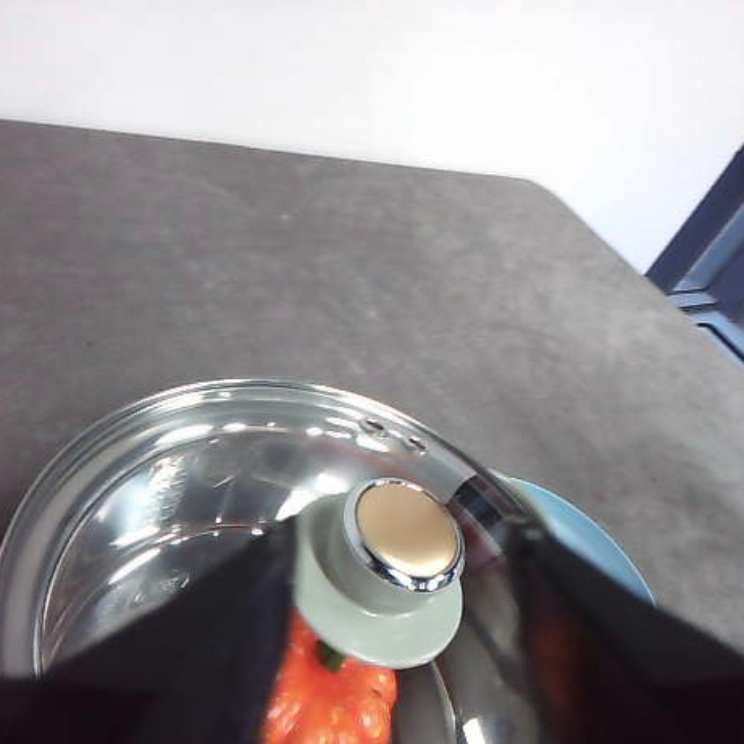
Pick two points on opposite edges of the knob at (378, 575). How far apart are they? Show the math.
True span ≈ 6.0 cm
Edge pixels: (377, 662), (381, 479)
Apparent span = √((381 − 377)² + (662 − 479)²) = 183 px
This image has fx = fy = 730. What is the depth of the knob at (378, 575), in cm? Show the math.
Depth = focal length × true span / apparent span = 730 × 6.0 / 183 = 23.9 cm
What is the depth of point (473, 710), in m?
0.367
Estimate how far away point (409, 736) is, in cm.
36.0
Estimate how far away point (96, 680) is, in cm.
7.7
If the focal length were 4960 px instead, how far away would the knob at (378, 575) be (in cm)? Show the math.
Depth = focal length × true span / apparent span = 4960 × 6.0 / 183 = 162.6 cm
